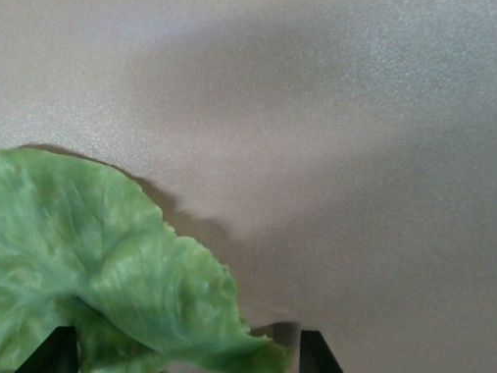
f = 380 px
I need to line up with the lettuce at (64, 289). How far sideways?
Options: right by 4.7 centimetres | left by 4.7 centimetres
left by 4.7 centimetres

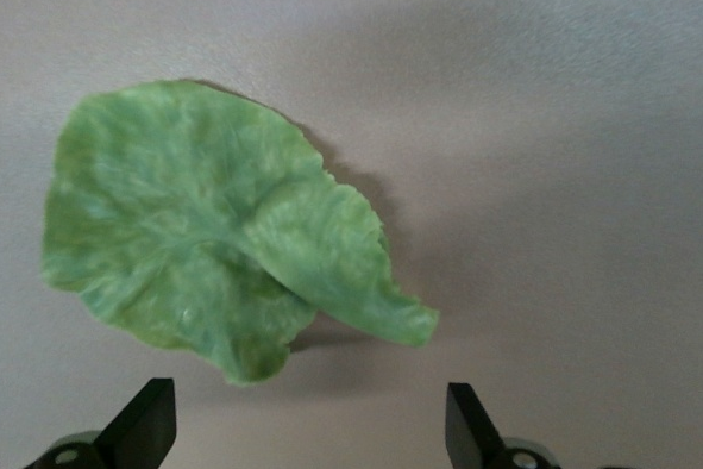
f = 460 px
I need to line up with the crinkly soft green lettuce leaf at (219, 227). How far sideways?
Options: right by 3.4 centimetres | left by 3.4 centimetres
left by 3.4 centimetres

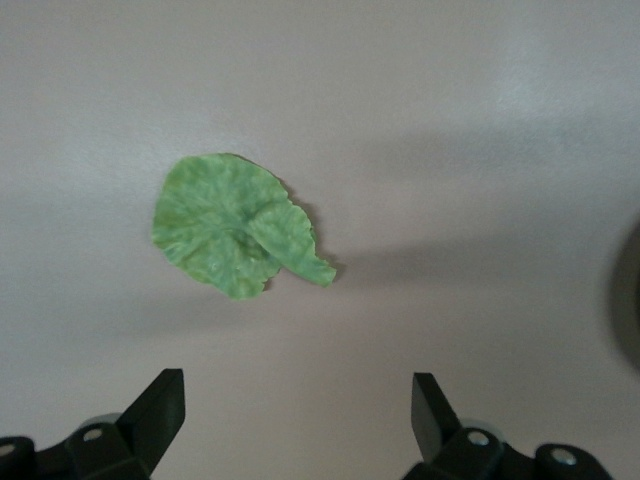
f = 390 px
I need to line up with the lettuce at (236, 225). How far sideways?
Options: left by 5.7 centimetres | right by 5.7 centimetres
left by 5.7 centimetres

